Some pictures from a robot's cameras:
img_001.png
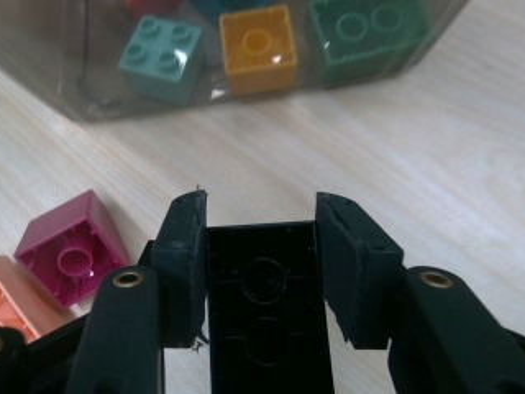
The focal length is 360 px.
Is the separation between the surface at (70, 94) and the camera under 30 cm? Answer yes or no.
yes
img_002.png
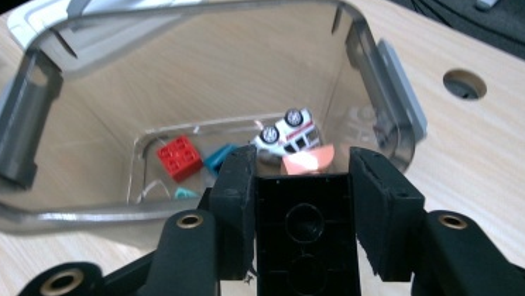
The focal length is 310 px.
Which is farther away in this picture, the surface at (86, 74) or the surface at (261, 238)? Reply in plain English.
It would be the surface at (86, 74).
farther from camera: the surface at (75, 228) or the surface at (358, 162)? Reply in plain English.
The surface at (75, 228) is further away.
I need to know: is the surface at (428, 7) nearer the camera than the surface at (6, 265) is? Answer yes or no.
no
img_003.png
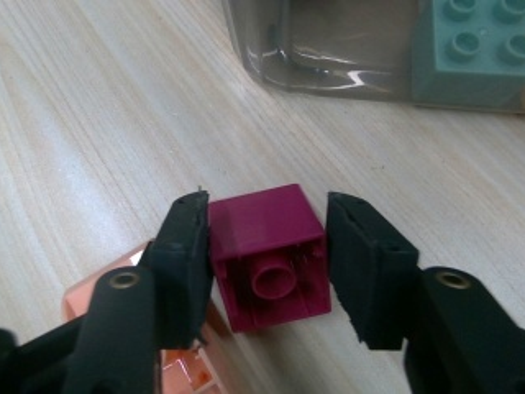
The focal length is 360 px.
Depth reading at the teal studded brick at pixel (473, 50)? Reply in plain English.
That's 11.9 cm.
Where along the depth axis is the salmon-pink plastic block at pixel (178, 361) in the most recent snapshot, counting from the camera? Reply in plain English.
Roughly 10.0 cm.
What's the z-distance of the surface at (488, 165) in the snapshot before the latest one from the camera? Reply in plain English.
Roughly 29.6 cm.
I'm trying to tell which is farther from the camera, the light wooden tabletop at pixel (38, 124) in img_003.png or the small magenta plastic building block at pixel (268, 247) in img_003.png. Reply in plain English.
It would be the light wooden tabletop.
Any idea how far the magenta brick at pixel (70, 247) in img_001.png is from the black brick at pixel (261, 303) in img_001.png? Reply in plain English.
It comes to 8.7 cm.
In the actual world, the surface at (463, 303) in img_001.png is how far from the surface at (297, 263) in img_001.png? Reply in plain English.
Best guess: 3.8 cm.
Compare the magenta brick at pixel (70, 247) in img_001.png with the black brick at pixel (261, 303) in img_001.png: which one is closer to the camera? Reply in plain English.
The black brick sits closer.
